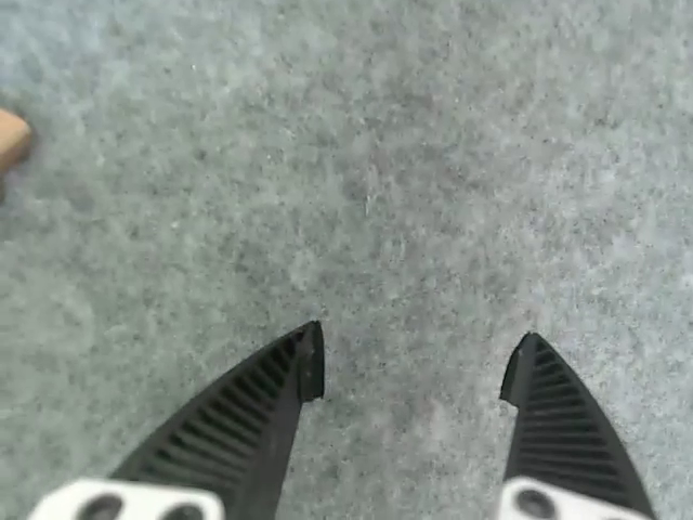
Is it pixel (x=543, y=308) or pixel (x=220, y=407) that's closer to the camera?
Pixel (x=220, y=407).
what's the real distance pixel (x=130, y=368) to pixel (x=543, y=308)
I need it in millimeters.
123 mm.
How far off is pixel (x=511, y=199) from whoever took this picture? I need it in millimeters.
155 mm.
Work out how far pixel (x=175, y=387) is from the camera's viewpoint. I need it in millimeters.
127 mm.
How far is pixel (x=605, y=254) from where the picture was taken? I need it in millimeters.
166 mm.
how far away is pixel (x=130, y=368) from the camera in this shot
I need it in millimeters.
124 mm.
